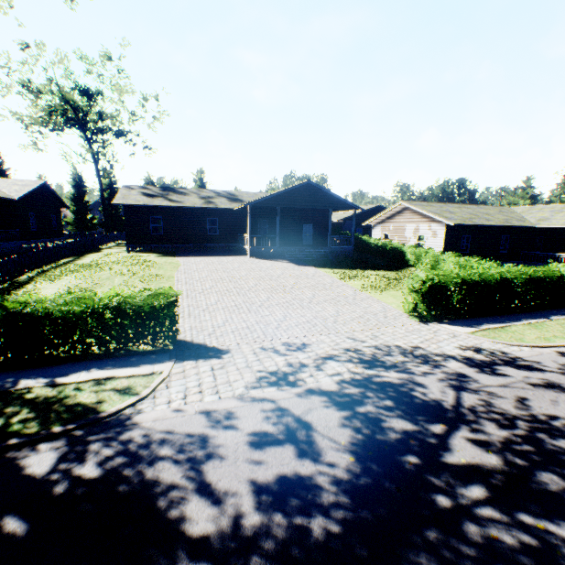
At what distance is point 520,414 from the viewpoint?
628 cm

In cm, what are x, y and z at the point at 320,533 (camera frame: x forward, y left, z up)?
(374, -49, -320)

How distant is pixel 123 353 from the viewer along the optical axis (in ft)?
29.2

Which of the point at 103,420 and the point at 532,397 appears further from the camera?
the point at 532,397

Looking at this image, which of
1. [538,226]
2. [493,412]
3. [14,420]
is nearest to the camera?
[14,420]

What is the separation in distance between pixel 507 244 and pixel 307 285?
2309 centimetres

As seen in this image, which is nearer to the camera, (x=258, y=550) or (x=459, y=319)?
(x=258, y=550)

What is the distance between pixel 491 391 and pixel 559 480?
2658 mm

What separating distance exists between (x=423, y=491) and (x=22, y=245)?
32593 mm

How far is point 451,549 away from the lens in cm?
358

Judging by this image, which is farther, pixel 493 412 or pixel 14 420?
pixel 493 412

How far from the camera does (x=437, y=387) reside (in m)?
7.28

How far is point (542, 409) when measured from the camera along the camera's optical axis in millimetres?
6455

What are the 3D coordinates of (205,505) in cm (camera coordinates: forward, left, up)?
(408, 108, -311)

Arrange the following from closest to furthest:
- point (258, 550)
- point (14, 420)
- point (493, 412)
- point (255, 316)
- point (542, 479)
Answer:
1. point (258, 550)
2. point (542, 479)
3. point (14, 420)
4. point (493, 412)
5. point (255, 316)

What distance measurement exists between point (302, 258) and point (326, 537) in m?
21.9

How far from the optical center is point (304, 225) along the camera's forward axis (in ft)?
103

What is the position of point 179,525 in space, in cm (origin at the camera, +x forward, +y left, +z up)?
(380, 133, -315)

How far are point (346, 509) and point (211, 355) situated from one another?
18.7ft

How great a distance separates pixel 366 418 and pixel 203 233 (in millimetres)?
25052

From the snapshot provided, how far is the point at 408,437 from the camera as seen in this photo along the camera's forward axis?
552 centimetres

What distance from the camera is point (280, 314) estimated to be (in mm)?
12615

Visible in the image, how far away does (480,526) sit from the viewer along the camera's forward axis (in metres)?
3.89
